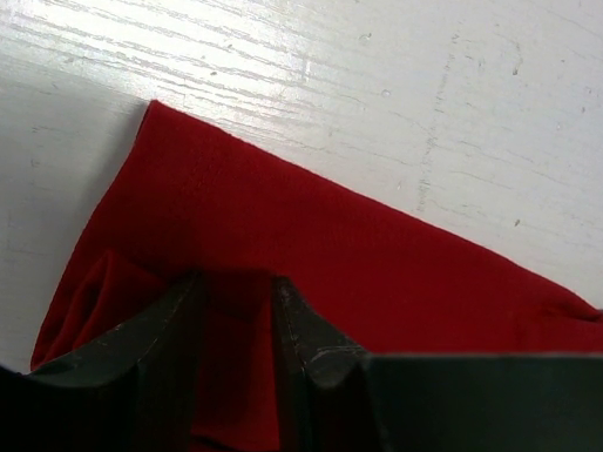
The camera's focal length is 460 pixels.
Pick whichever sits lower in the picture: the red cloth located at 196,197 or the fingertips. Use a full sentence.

The fingertips are lower in the picture.

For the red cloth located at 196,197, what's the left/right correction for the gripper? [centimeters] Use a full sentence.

The TCP must translate sideways to align with the red cloth located at 196,197, by 1.1 cm left.

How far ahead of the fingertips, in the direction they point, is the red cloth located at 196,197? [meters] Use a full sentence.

The axial distance from the jaws to the red cloth located at 196,197 is 0.015 m.

